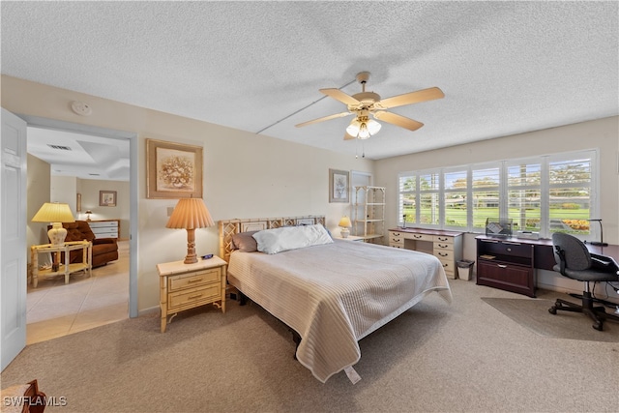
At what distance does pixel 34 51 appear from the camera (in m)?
1.83

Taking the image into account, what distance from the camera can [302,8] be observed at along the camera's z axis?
55.5 inches

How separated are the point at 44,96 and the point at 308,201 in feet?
11.9

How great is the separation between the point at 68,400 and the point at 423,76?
381 centimetres

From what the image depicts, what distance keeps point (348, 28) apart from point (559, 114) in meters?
3.34

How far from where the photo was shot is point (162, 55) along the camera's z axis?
186 cm

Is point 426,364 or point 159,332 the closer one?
point 426,364

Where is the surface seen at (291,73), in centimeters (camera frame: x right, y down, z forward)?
(-16, -122, 208)

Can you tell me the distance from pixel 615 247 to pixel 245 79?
496cm

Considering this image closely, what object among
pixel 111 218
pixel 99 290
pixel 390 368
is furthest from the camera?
pixel 111 218

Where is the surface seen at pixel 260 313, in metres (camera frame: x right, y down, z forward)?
(-0.62, 1.36, 2.89)

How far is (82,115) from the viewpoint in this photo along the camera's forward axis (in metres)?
2.49

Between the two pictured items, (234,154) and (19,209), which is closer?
(19,209)

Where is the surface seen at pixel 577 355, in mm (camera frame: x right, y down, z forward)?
(2418, 1342, 2059)

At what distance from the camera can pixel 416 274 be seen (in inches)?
96.6

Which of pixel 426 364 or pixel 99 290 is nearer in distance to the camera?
pixel 426 364

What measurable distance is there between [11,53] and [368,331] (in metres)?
3.73

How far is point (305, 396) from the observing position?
5.45 feet

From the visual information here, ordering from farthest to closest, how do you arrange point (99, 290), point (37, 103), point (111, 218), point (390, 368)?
1. point (111, 218)
2. point (99, 290)
3. point (37, 103)
4. point (390, 368)

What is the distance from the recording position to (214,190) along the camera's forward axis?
339cm

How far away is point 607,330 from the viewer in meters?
2.45

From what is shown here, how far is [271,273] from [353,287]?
2.96ft

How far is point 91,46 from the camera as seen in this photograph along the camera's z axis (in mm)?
1764
